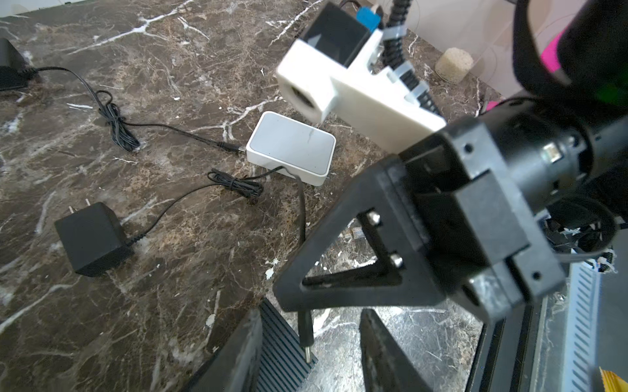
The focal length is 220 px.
In screen terms, is the blocky matte power adapter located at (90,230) up or down from the white box located at (286,143)?

down

To get the blocky matte power adapter over to the white box located at (286,143), would it have to go right or left in the image?

right

Moving 40cm along the pointing direction, do the gripper's fingertips overshoot the white box located at (286,143)?

yes

The white box located at (286,143) stays put while the blocky matte power adapter is moved to it. Is that move closer to the camera or farther from the camera?

farther

